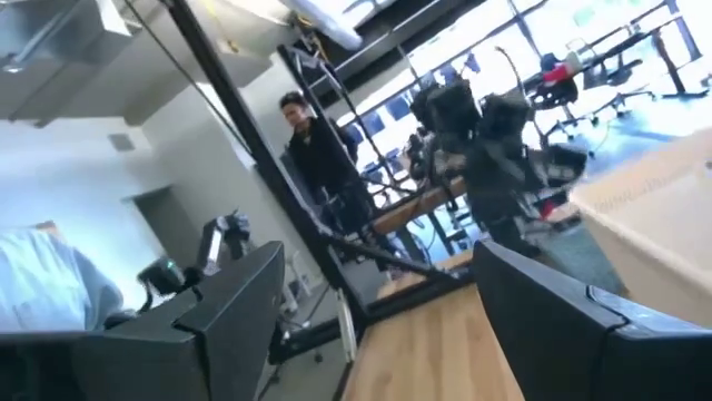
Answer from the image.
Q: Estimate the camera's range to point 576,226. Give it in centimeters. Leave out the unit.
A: 66.4
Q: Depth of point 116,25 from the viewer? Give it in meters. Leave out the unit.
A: 2.564
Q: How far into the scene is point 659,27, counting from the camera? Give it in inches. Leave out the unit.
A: 149.5
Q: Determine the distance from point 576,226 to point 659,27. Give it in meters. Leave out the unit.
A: 4.616
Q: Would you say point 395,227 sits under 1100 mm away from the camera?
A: no
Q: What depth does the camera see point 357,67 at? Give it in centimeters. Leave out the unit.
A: 482.7
